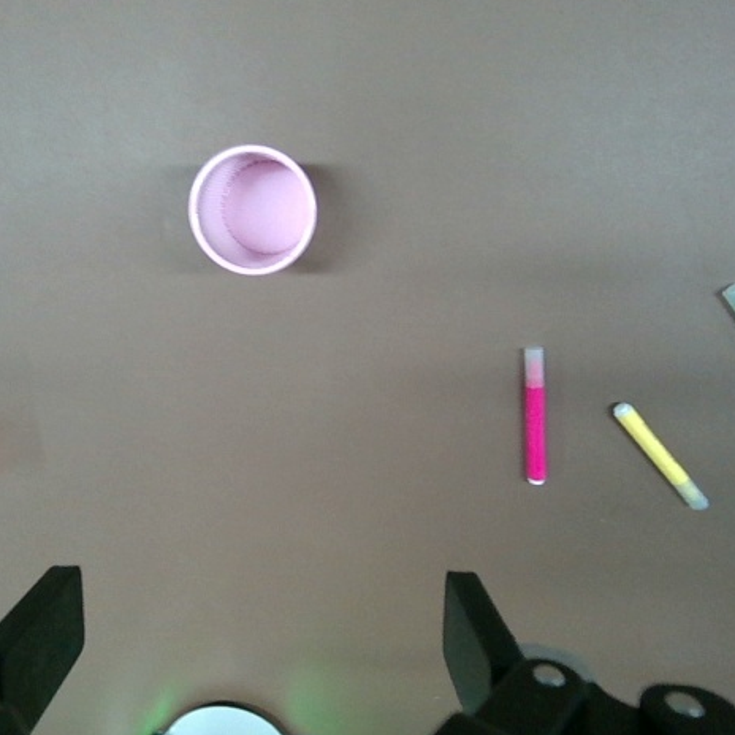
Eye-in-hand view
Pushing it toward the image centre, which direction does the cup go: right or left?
Right.
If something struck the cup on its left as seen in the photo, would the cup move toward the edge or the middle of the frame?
The middle.
